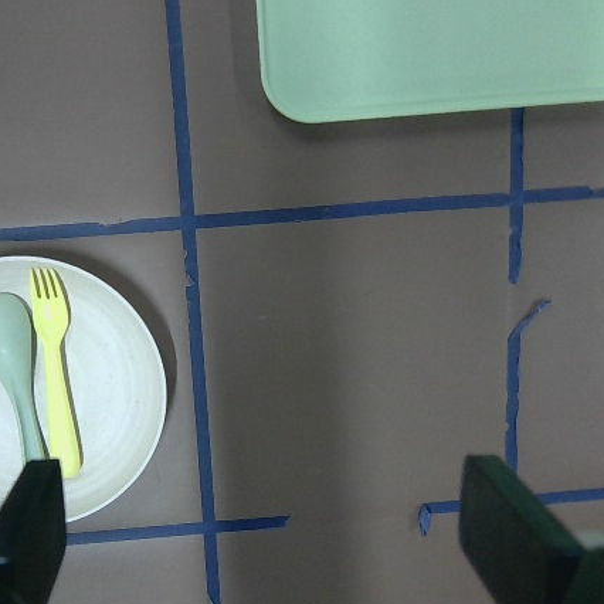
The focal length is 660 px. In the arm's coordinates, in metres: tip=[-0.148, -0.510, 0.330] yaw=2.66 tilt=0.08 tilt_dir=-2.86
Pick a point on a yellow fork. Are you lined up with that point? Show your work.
Yellow fork: at (48, 294)
Spot straight below the gripper: (213, 297)
Gap right in the image ≈ -0.120 m
Gap up in the image ≈ 0.005 m
Image right, in the arm's axes = (cos(yaw), sin(yaw)) = (cos(2.66), sin(2.66)) = (-0.886, 0.463)
Image up, in the arm's axes = (-sin(yaw), cos(yaw)) = (-0.463, -0.886)
Move = gap right × image right + gap up × image up = -0.120 × (-0.886, 0.463) + 0.005 × (-0.463, -0.886) = (0.104, -0.060) m
Target = tip + move = (-0.148, -0.510) + (0.104, -0.060) = (-0.044, -0.570) m
Distance to move = √(0.104² + (-0.060)²) = 0.120 m
Lined up (within 0.02 m)? 0.120 ≥ 0.02, so no
